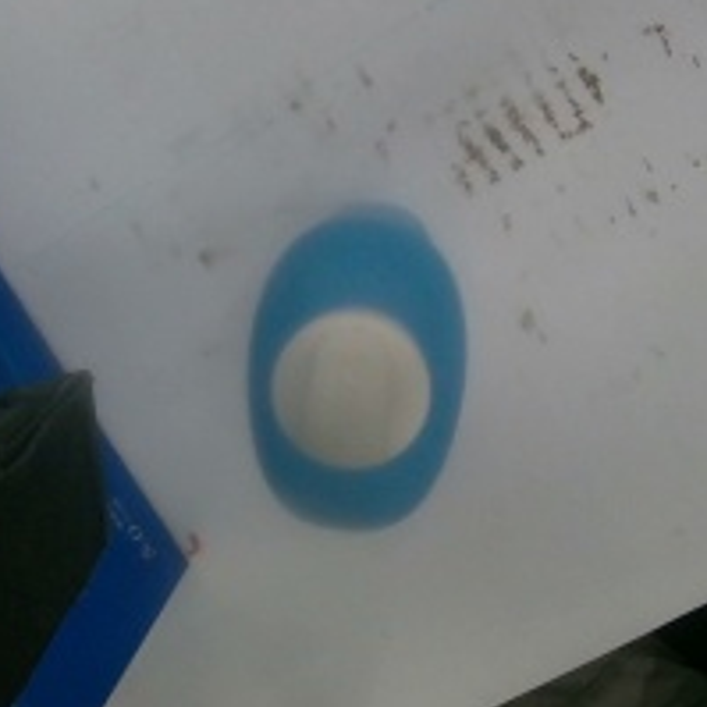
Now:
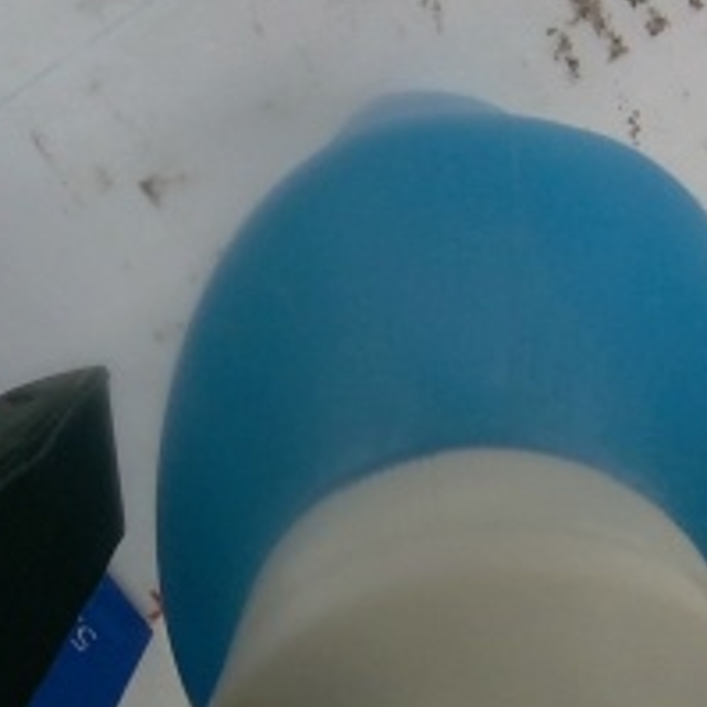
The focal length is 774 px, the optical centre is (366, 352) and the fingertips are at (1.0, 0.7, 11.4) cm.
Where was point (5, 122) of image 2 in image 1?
[115, 216]
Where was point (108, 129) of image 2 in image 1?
[180, 221]
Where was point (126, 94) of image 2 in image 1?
[193, 200]
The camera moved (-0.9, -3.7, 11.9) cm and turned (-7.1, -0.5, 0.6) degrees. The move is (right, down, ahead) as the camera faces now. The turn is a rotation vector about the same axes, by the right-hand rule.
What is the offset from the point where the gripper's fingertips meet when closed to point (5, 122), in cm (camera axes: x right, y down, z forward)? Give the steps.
Match in image 1: (115, 216)
Lens distortion: small
Corrected for the turn = (115, 216) rotated by (7.1, 0.5, -0.6) degrees = (113, 118)
Disparity in x = 113 - 5 = 108 px
Pixels from centre = 113 - 366 = -253 px
Depth = (focal length * move right - pixels from centre * move ahead) / disparity = (774 * (-0.9) - (-253) * 11.9) / 108 = (-696.6 - (-3010.7)) / 108 = 2314.1 / 108 = 21.4 cm
Right of the camera = (x - centre x) * depth / focal length = (5 - 366) * 21.4 / 774 = -10.0 cm
Down from the camera = (y - centre y) * depth / focal length = (122 - 352) * 21.4 / 774 = -6.4 cm
Offset = (right, down, depth) - fingertips = (-10.0, -6.4, 21.4) - (1.0, 0.7, 11.4) = (-11.0, -7.1, 10.0) cm
Between the fingers? no
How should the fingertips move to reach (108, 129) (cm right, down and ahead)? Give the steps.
Match in image 1: (180, 221)
Lens distortion: small
Corrected for the turn = (180, 221) rotated by (7.1, 0.5, -0.6) degrees = (180, 122)
Disparity in x = 180 - 108 = 72 px
Pixels from centre = 180 - 366 = -186 px
Depth = (focal length * move right - pixels from centre * move ahead) / disparity = (774 * (-0.9) - (-186) * 11.9) / 72 = (-696.6 - (-2213.4)) / 72 = 1516.8 / 72 = 21.1 cm
Right of the camera = (x - centre x) * depth / focal length = (108 - 366) * 21.1 / 774 = -7.0 cm
Down from the camera = (y - centre y) * depth / focal length = (129 - 352) * 21.1 / 774 = -6.1 cm
Offset = (right, down, depth) - fingertips = (-7.0, -6.1, 21.1) - (1.0, 0.7, 11.4) = (-8.0, -6.8, 9.7) cm
Between the fingers? no
